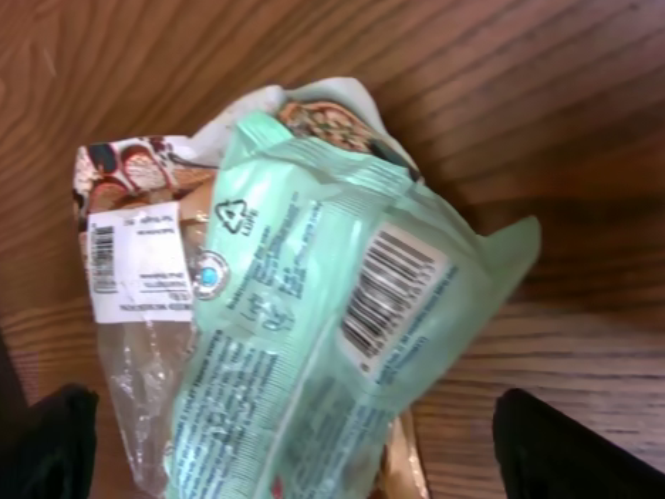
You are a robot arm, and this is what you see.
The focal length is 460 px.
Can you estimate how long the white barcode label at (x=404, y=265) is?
It comes to about 3 cm.

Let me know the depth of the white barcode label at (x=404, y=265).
Its depth is about 9 cm.

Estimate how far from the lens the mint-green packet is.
The mint-green packet sits about 10 cm away.

